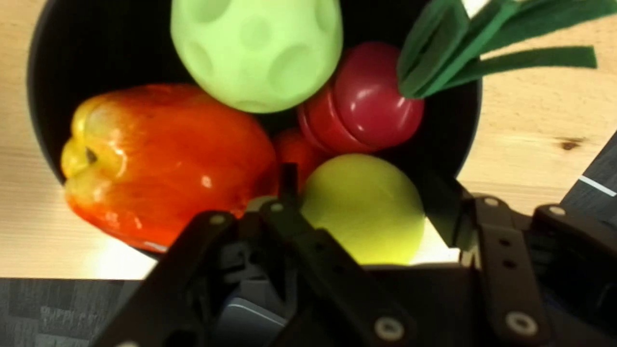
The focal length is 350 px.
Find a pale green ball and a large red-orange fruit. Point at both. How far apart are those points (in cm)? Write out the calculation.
Pale green ball: pixel (255, 63), depth ~ 11.6 cm
Large red-orange fruit: pixel (169, 164), depth ~ 12.4 cm
Difference in the image plane ~ 4.6 cm
Depth difference = 12.4 - 11.6 = 0.8 cm
Total distance = sqrt(difference in the image plane**2 + depth difference**2) = sqrt(4.6**2 + 0.8**2) = 4.7 cm
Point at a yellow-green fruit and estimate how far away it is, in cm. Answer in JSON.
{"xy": [363, 207], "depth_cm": 14.4}
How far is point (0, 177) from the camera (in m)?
0.215
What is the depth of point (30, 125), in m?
0.196
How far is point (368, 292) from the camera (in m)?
0.077
